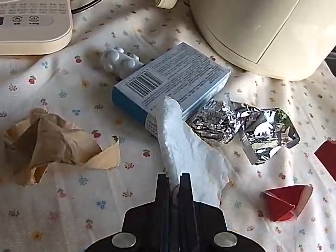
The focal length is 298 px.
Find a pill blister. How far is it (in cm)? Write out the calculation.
Position in the image: (120, 60)
Edges: (100, 54), (134, 71)
Size in pixels = sqrt((134 - 100)^2 + (71 - 54)^2) = 38 px
Physical size: about 3.8 cm
Distance from the camera = focal length * physical size / size in pixels = 298 * 3.8 / 38 = 29.8 cm
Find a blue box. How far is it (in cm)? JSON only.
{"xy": [171, 81], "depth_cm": 27.7}
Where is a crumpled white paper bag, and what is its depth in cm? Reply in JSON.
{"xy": [188, 154], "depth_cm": 14.3}
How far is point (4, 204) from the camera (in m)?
0.180
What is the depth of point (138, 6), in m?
0.395
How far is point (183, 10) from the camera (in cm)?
42.1
